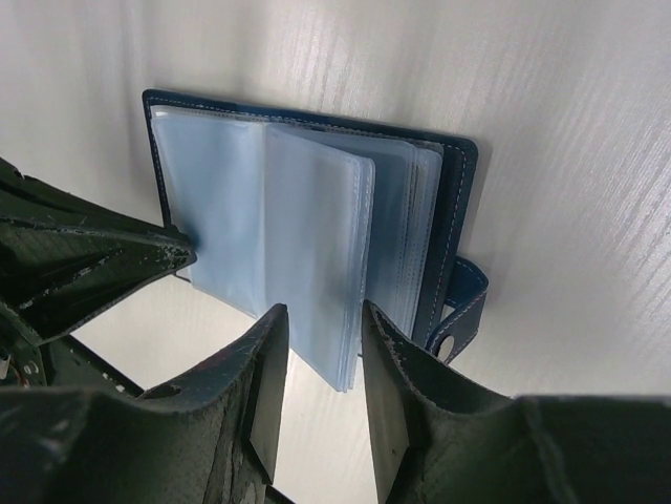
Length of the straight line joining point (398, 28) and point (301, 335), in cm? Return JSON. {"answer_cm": 12.5}
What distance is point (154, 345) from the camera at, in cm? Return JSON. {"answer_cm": 28.8}
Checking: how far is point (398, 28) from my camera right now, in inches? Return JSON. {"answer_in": 5.4}
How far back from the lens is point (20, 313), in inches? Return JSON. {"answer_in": 7.0}
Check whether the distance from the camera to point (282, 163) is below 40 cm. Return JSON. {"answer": true}
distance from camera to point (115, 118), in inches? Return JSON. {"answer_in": 8.7}
